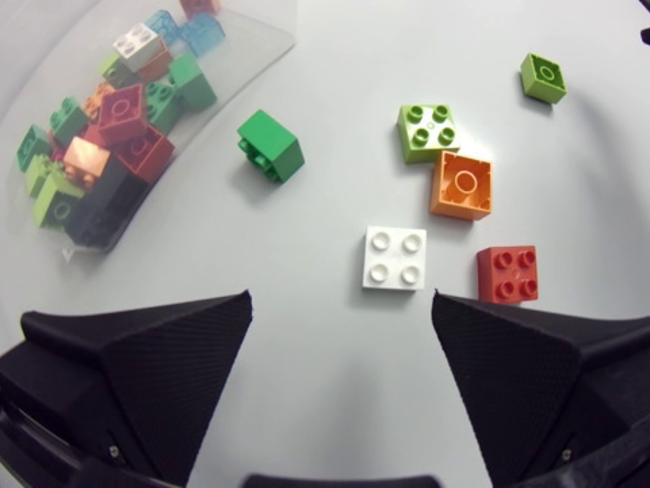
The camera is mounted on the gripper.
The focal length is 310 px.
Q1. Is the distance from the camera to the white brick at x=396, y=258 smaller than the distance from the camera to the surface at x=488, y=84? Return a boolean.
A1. true

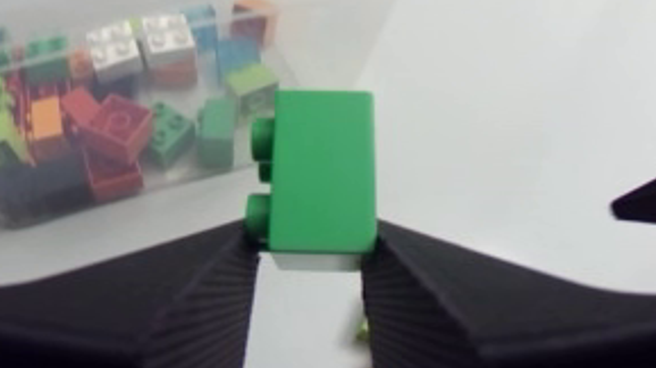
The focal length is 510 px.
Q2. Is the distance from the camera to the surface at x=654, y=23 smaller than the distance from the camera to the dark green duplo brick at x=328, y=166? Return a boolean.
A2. false

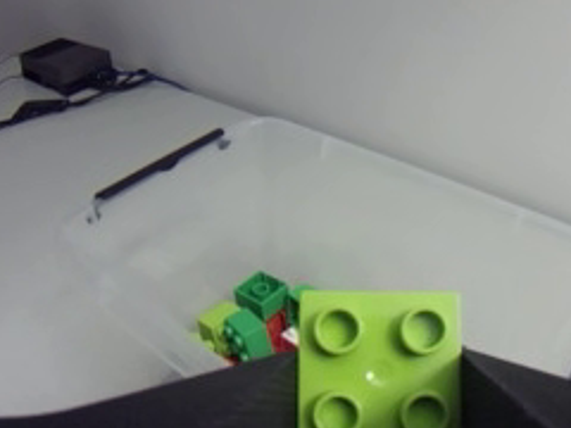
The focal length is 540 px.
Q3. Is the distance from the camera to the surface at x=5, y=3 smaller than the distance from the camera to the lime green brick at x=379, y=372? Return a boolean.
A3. false

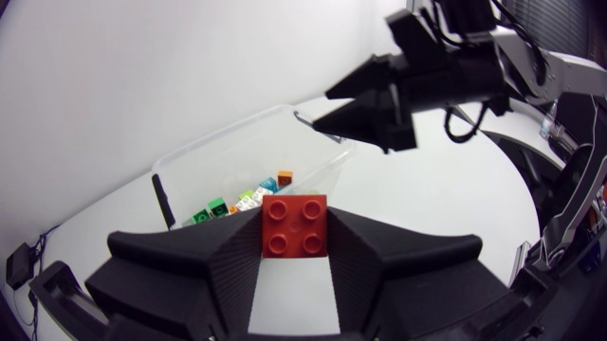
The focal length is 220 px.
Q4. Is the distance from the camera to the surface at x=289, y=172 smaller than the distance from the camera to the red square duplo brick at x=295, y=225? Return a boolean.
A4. false

